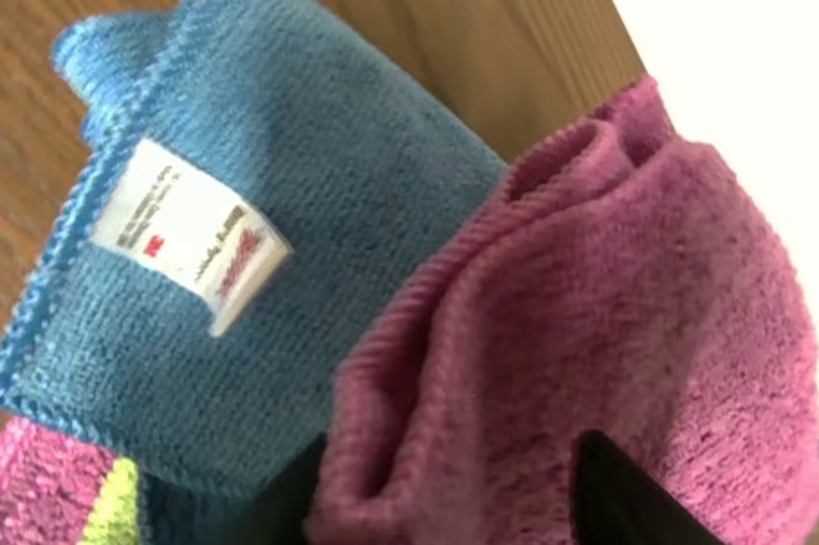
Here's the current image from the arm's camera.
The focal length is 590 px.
Relative to the jaws and in their own frame, the magenta-pink cloth at <18, 527> is 0.09 m left, 0.03 m down and 0.01 m forward.
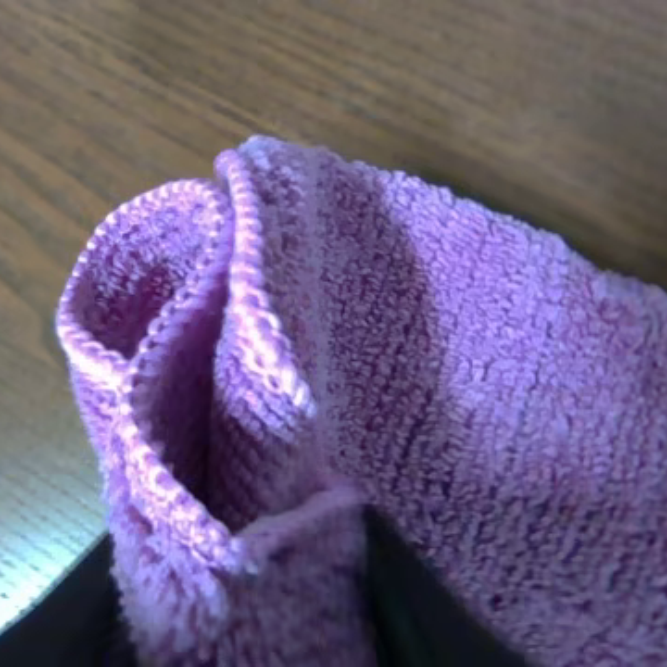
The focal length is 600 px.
Relative to the jaws and in their own frame, the magenta-pink cloth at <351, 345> is 0.02 m right, 0.01 m up and 0.05 m forward.
